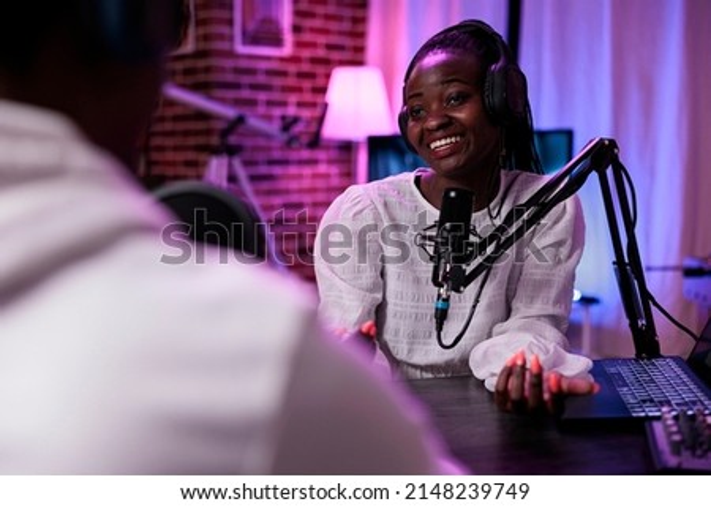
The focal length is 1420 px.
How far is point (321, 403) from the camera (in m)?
1.12
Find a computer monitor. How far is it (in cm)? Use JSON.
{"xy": [406, 160], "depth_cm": 356.5}
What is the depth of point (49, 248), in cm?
111.1
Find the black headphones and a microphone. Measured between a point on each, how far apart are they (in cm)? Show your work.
Black headphones: at (493, 84), depth ≈ 215.4 cm
Microphone: at (451, 248), depth ≈ 187.2 cm
Difference across the image ≈ 26.4 cm
Depth difference = 215.4 − 187.2 = 28.2 cm
Distance = √(difference across the image² + depth difference²) = √(26.4² + 28.2²) = 38.6 cm
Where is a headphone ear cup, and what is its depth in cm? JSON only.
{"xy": [506, 93], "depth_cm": 215.1}
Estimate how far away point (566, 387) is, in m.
1.82
